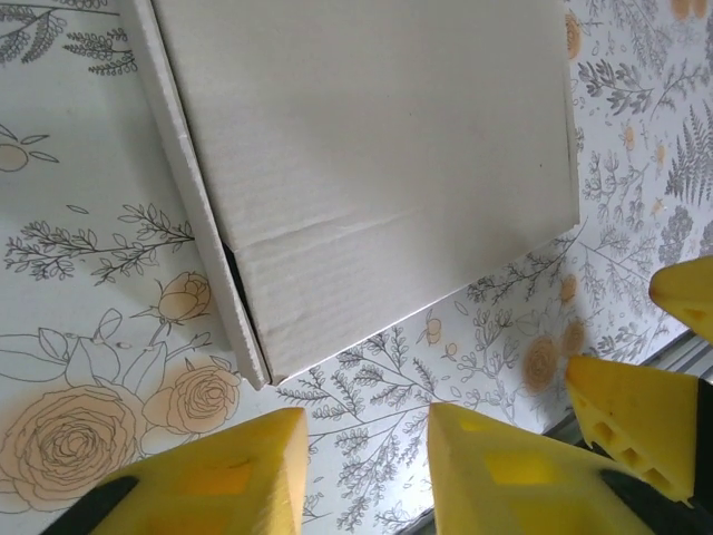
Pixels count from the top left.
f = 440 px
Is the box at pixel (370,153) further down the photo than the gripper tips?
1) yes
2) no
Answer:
2
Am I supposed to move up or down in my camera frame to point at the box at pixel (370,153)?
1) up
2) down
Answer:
1
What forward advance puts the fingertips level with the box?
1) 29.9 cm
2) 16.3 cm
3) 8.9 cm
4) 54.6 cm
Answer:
3
